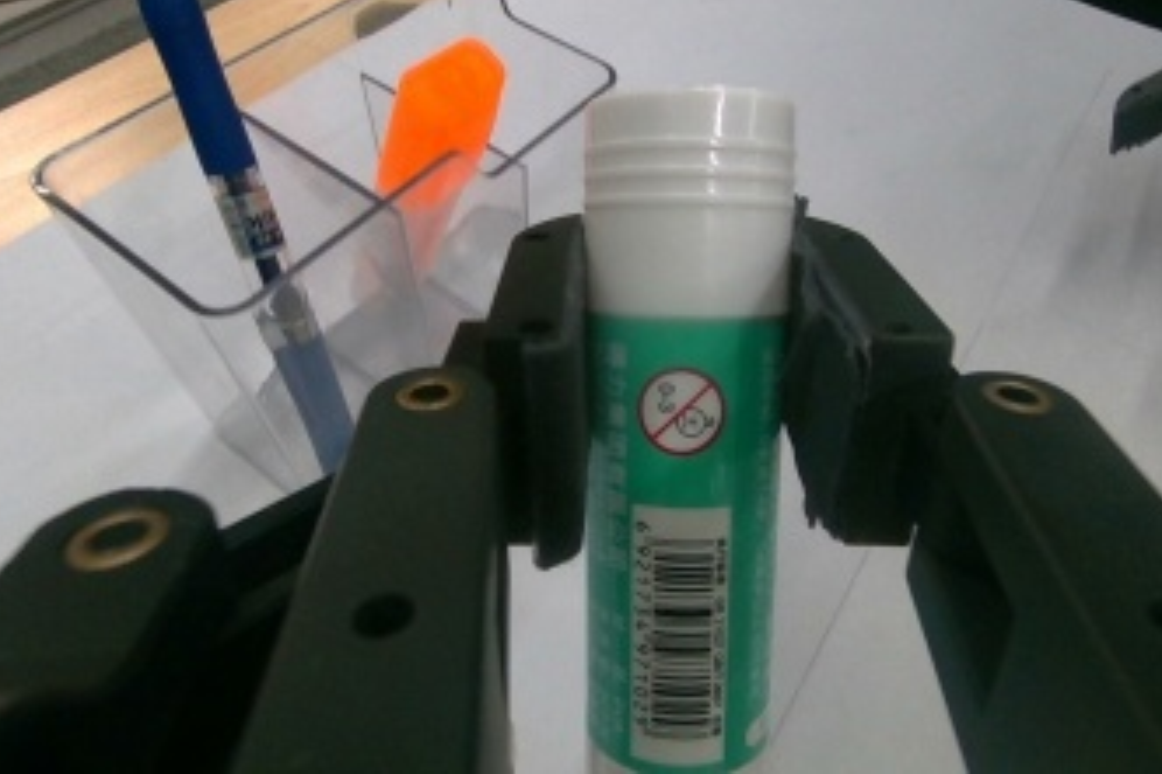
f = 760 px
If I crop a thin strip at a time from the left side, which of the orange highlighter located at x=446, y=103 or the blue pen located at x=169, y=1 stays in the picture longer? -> the orange highlighter
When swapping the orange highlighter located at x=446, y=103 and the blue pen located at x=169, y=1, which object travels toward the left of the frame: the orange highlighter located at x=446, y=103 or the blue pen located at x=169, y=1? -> the orange highlighter
